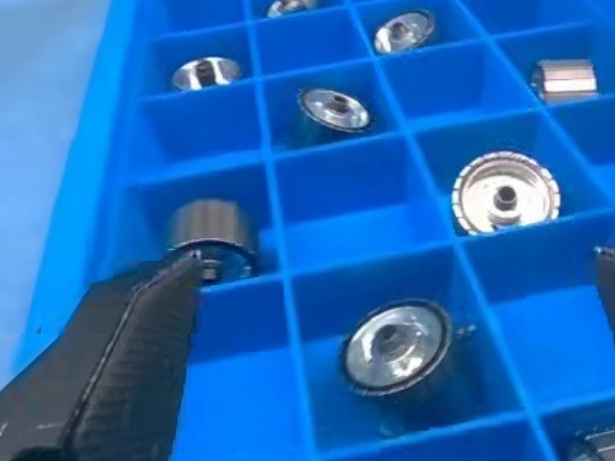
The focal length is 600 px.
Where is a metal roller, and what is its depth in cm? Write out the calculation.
Location: (208, 231)
Edges: (167, 248), (257, 233)
Apparent size = sqrt((257 - 167)^2 + (248 - 233)^2) = 91 px
Physical size ≈ 3.1 cm
Depth = focal length * physical size / apparent size = 600 * 3.1 / 91 = 20.4 cm
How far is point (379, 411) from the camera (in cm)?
17.3
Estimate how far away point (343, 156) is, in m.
0.227
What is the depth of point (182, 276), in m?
0.095
